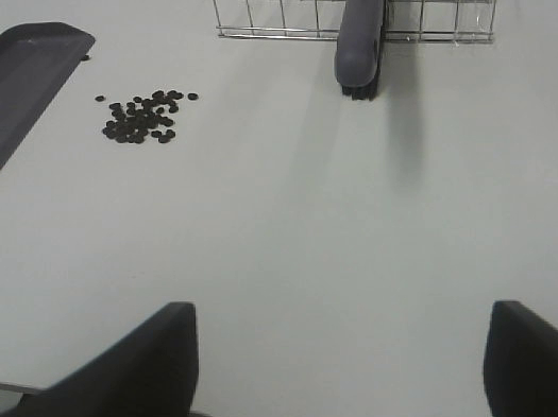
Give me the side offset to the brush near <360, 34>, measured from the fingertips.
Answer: Right by 1.9 cm.
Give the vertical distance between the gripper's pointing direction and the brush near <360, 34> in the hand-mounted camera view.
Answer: Up by 5.0 cm.
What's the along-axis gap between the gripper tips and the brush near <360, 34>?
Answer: 26.8 cm.
